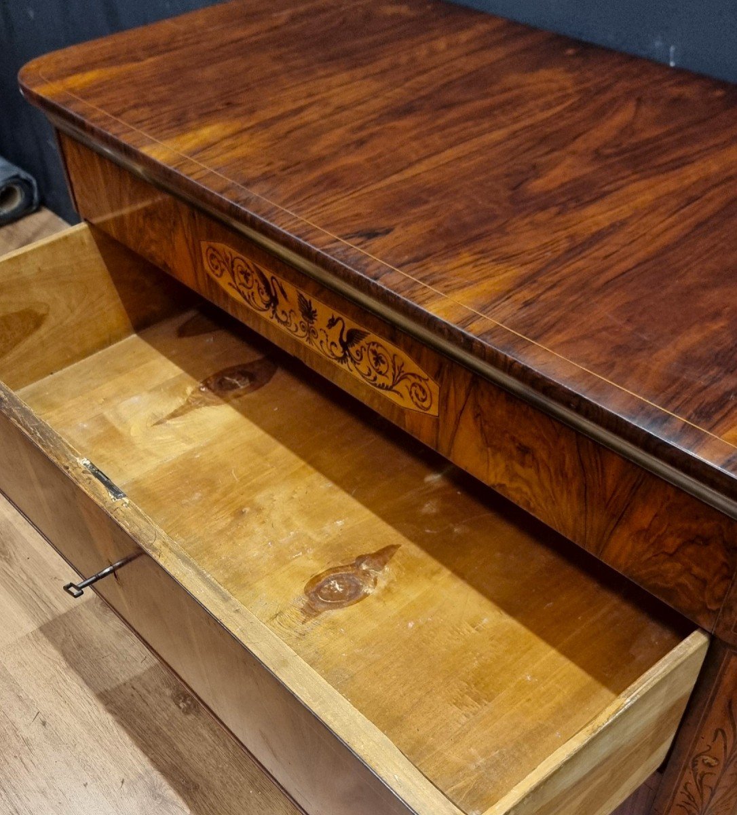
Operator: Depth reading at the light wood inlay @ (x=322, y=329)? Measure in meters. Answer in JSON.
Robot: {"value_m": 1.50}
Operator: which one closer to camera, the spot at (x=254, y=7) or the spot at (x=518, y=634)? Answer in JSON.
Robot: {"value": "spot at (x=518, y=634)"}
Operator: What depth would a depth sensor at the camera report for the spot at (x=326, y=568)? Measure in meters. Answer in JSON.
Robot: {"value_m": 1.54}
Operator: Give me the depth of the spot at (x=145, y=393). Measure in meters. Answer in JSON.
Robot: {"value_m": 1.78}
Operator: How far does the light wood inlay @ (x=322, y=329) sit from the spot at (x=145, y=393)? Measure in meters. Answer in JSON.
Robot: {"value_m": 0.37}
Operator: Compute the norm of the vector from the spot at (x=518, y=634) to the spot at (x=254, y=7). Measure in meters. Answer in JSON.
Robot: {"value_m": 0.90}
